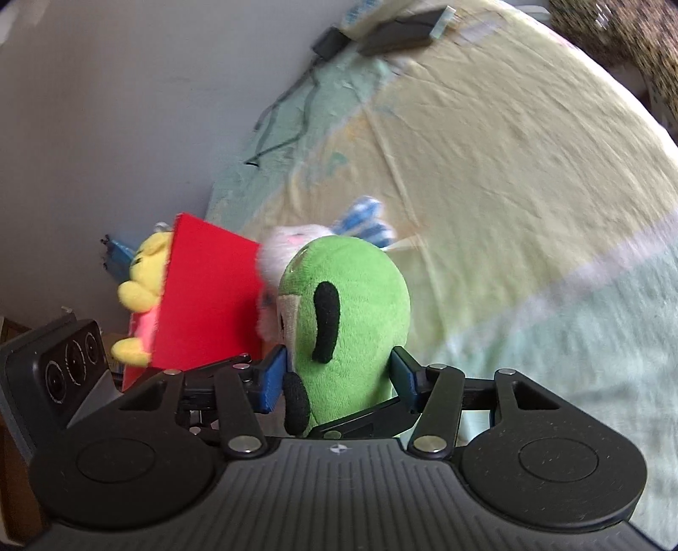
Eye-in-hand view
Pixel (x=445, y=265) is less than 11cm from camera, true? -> nope
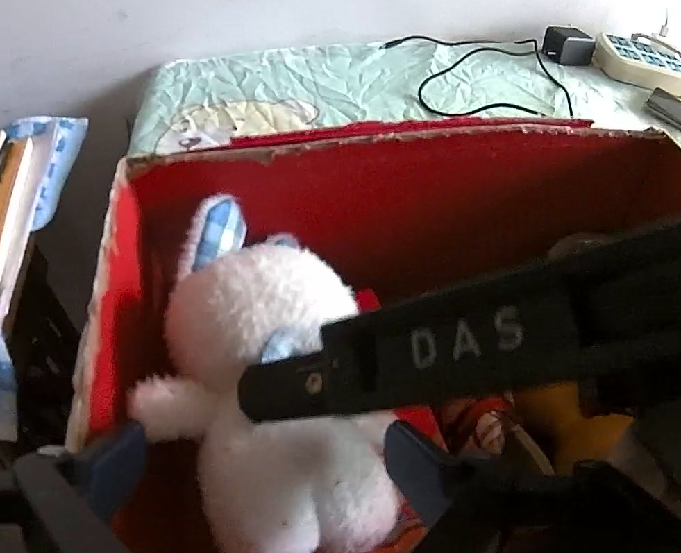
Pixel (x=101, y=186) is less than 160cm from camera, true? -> yep
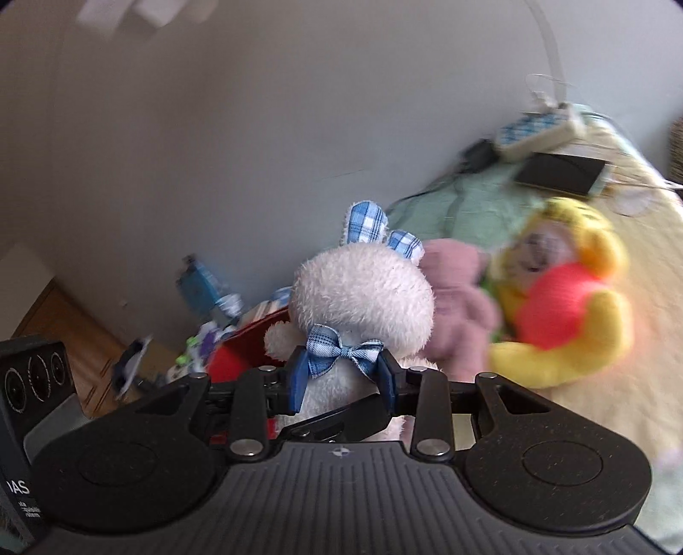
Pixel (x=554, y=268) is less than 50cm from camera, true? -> yep
